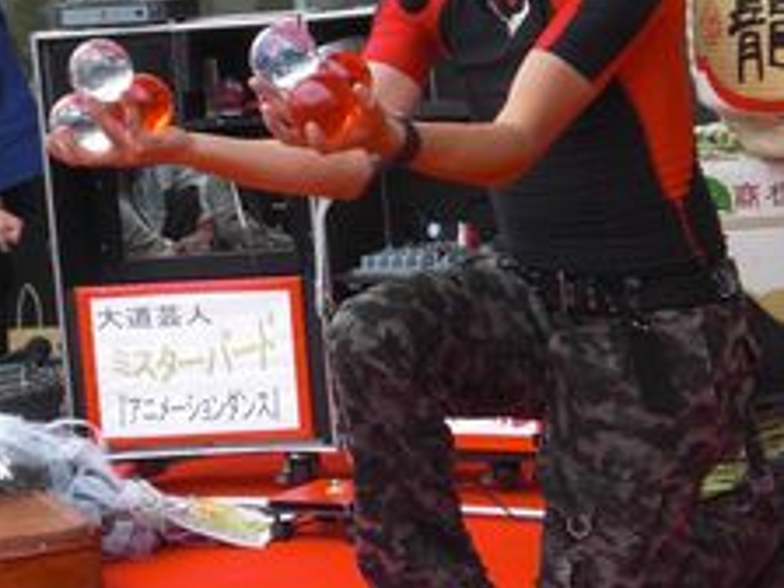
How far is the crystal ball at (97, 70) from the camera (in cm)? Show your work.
Endpoints: (68, 70), (134, 70)
True size ≈ 7.9 cm
Size in pixels = 134 - 68 = 66 px
Focal length ≈ 2610 px
Distance = focal length · true size / size in pixels = 2610 · 7.9 / 66 = 312.4 cm
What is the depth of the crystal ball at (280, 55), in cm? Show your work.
Endpoints: (283, 18), (283, 91)
True size ≈ 8.0 cm
Size in pixels = 91 - 18 = 73 px
Distance = focal length · true size / size in pixels = 2610 · 8.0 / 73 = 286.0 cm
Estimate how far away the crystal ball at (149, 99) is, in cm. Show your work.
Endpoints: (149, 73), (149, 132)
True size ≈ 7.2 cm
Size in pixels = 132 - 73 = 59 px
Distance = focal length · true size / size in pixels = 2610 · 7.2 / 59 = 318.5 cm
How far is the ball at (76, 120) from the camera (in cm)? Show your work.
Endpoints: (54, 103), (104, 152)
True size ≈ 8.5 cm
Size in pixels = √((104 - 54)² + (152 - 103)²) = 70 px
Distance = focal length · true size / size in pixels = 2610 · 8.5 / 70 = 316.9 cm
